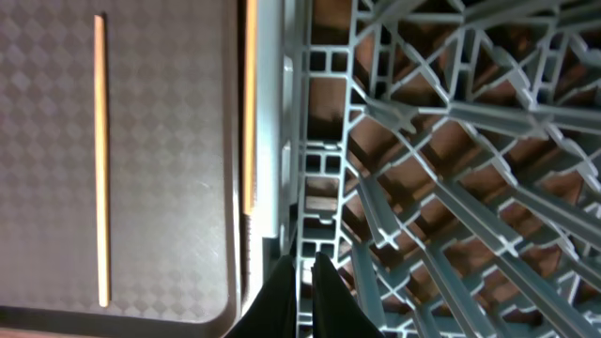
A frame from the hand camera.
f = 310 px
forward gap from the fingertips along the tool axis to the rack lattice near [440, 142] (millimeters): 127
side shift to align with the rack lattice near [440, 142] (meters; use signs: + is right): 0.098
